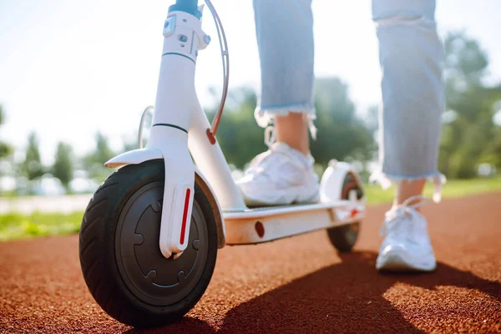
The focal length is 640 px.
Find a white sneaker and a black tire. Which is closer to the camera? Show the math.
White sneaker: at (280, 178), depth ≈ 117.2 cm
Black tire: at (138, 249), depth ≈ 86.7 cm
Depths: 86.7 < 117.2
Closer to the camera: black tire
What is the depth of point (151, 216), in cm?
88.6
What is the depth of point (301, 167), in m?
1.204
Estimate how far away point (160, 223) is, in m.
0.892
